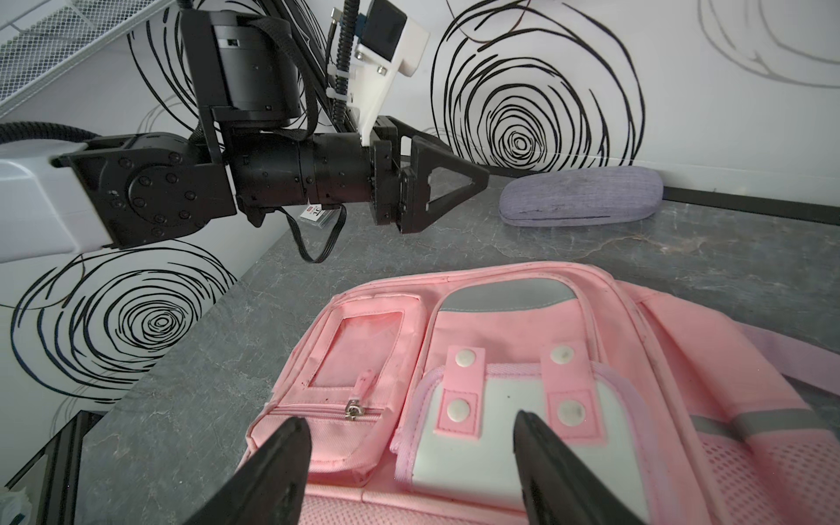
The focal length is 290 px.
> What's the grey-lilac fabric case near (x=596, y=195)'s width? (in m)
Approximately 0.059 m.
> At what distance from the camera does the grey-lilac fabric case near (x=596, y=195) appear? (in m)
Looks like 0.304 m.
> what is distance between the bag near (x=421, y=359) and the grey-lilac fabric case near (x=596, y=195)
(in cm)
They're about 24.2 cm apart.
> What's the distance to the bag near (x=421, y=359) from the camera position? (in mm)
Roughly 221 mm.
